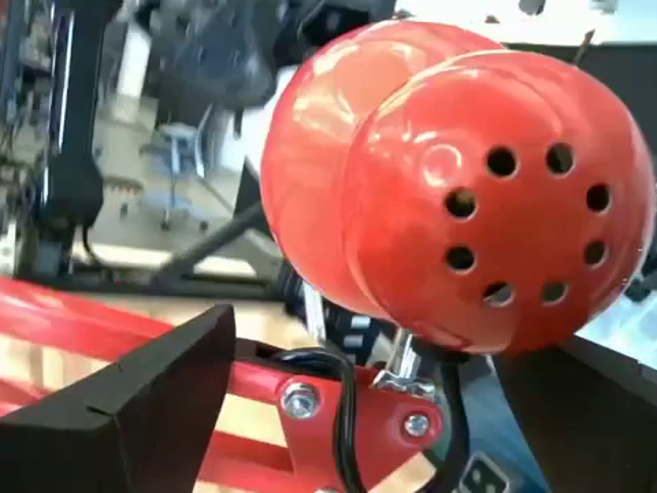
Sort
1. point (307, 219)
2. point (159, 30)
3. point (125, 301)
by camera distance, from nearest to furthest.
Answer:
point (307, 219), point (159, 30), point (125, 301)

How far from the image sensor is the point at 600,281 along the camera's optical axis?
0.066 meters

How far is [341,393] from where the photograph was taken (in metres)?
0.106

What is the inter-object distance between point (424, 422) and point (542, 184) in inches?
2.85

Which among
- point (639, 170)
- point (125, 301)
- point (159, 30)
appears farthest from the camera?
point (125, 301)

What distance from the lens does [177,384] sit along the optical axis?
0.245ft

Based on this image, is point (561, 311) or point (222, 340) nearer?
point (561, 311)

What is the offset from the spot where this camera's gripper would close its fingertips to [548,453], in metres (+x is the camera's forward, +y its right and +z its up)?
(-0.026, 0.032, -0.020)

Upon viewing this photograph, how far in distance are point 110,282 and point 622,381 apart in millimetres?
623

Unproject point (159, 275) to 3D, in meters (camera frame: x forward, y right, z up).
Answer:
(0.634, -0.243, -0.042)

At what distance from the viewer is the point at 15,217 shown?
539 mm

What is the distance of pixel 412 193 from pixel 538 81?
25 mm

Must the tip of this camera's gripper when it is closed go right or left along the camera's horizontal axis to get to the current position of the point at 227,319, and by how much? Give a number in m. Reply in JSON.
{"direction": "left", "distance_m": 0.033}

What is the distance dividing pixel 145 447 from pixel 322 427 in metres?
0.052

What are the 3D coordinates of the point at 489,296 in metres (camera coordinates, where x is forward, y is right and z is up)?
(0.068, 0.025, -0.008)

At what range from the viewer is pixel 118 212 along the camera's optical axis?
3074 mm

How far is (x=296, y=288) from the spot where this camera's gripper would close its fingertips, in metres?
0.630

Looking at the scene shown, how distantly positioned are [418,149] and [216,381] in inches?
2.48

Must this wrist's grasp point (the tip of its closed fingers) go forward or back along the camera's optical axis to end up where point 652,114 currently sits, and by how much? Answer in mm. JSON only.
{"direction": "forward", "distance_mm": 1427}

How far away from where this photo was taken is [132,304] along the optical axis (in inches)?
23.25

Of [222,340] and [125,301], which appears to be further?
[125,301]

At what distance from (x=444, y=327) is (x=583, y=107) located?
0.038 metres

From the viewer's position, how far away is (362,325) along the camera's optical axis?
83.4 centimetres

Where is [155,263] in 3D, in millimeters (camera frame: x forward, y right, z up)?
(689, -270, -27)

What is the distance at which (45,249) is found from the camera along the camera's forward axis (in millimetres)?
546

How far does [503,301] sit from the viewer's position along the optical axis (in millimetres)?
67
